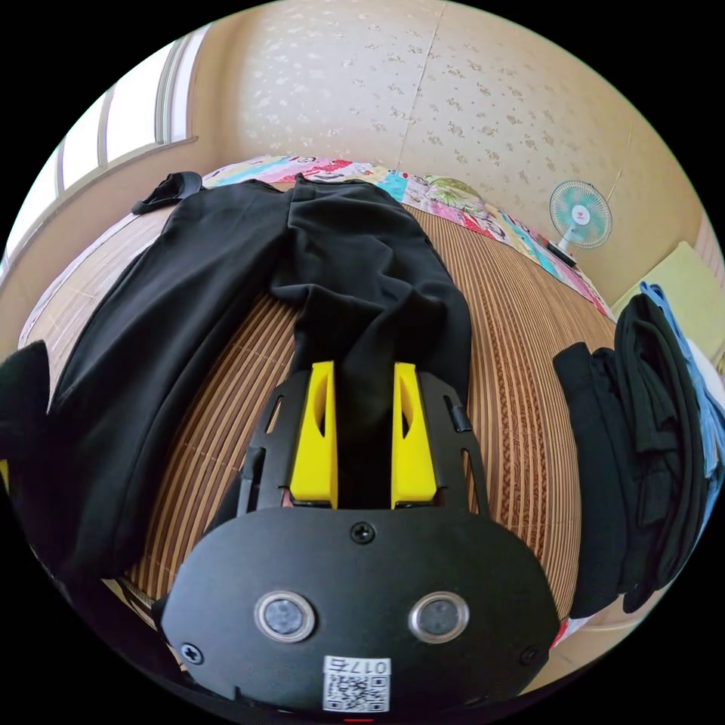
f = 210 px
[INFO] point (489, 297) camera distance: 10.6 in
[INFO] range to point (198, 480): 3.8 in
[INFO] farther one between point (533, 388) and point (519, 514): point (533, 388)
[INFO] point (533, 388) distance from point (448, 469): 8.0 in
[INFO] point (479, 205)/point (448, 469) farther from lens: point (479, 205)
[INFO] depth at point (239, 328): 6.4 in
